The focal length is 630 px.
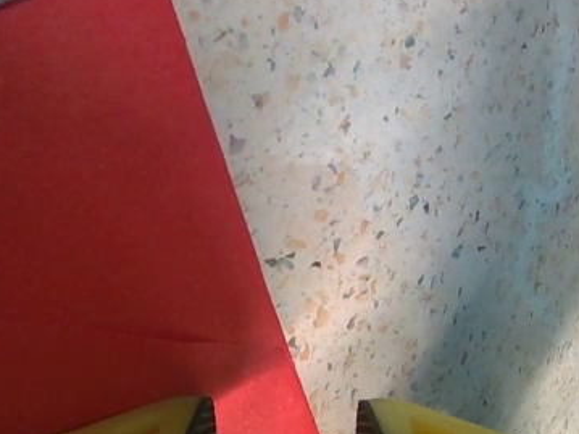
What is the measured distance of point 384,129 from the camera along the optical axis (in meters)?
0.112

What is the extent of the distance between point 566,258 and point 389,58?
126 mm

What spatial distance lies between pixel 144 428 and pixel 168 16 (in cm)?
4.9

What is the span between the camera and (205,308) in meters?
0.088

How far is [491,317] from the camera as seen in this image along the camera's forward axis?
0.556 feet

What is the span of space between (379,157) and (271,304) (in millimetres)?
34

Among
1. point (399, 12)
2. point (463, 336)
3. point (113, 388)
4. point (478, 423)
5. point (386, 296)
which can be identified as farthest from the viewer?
point (478, 423)

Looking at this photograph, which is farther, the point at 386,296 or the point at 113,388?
the point at 386,296

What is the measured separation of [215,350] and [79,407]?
2.1 cm

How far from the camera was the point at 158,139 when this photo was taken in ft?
0.246

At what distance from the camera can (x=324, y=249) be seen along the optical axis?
10.9cm

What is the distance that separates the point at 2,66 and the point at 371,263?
78 mm

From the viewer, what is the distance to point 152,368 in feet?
0.275

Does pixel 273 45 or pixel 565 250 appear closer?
pixel 273 45

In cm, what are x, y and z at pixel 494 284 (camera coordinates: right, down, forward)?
(5.3, 1.8, 16.6)

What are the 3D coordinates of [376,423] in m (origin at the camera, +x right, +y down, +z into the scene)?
(0.011, 0.026, 0.080)

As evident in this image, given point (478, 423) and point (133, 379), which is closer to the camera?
point (133, 379)

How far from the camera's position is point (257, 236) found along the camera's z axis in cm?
9.6

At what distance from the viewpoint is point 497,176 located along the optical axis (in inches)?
5.94

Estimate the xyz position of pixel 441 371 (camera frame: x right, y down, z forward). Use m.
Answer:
(0.037, 0.038, 0.156)

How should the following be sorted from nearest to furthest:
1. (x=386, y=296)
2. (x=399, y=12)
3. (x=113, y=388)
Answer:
(x=113, y=388)
(x=399, y=12)
(x=386, y=296)

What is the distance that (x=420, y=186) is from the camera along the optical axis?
12.6 centimetres

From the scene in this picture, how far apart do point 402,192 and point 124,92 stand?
6.6 cm
